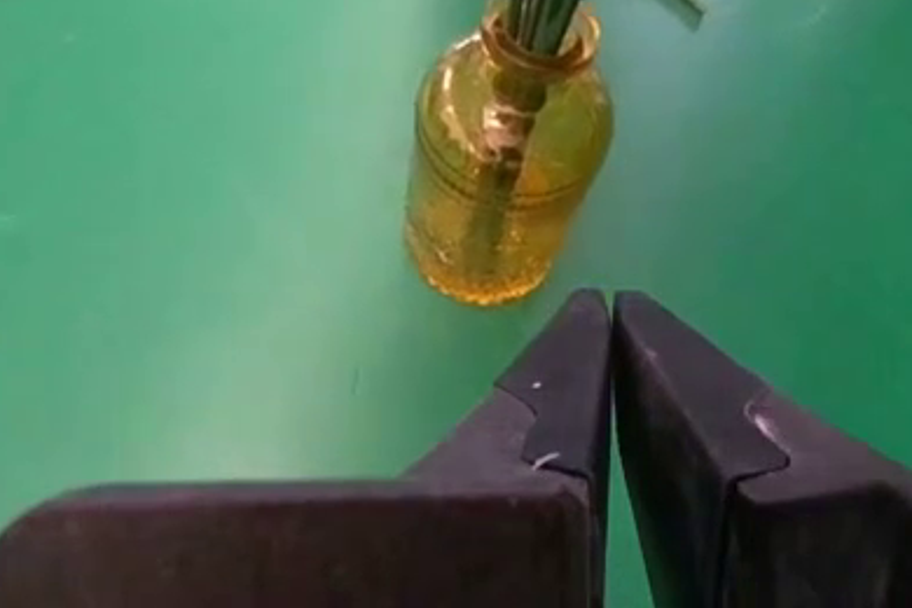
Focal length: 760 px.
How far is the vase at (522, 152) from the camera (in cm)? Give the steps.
Real size ≈ 5.8 cm
Endpoints: (418, 135), (600, 166)
Size in the image = √((600 - 418)² + (166 - 135)²) = 185 px
Distance from the camera = focal length × real size / size in the image = 760 × 5.8 / 185 = 23.8 cm
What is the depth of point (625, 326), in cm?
9.3
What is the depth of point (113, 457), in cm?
24.9
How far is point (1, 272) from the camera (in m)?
0.272
